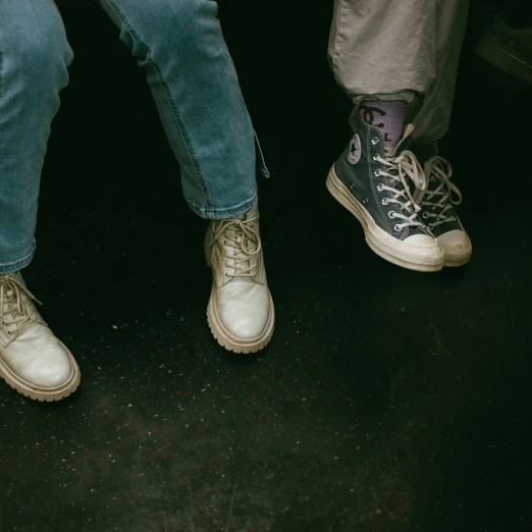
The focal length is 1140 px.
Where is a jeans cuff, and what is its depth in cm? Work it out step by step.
Position in the image: (222, 210)
Endpoints: (190, 208), (255, 205)
Apparent span = sqrt((255 - 190)**2 + (208 - 205)**2) = 65 px
Actual span ~ 11.1 cm
Distance = focal length * actual span / apparent span = 1140 * 11.1 / 65 = 194.7 cm
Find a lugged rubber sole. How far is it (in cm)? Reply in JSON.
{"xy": [10, 374], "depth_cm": 189.8}
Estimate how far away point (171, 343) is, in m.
1.99
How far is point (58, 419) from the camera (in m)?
1.89
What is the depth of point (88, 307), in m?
2.04
